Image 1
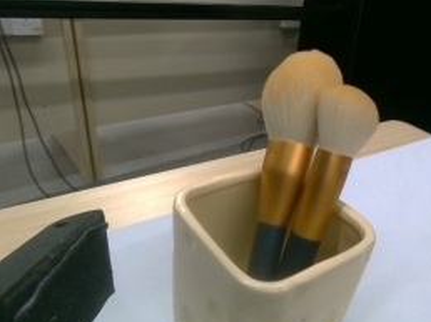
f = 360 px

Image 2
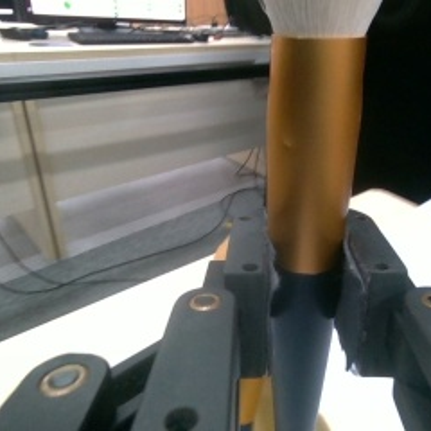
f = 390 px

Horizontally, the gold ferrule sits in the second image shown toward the right.
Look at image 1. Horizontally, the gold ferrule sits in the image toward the right.
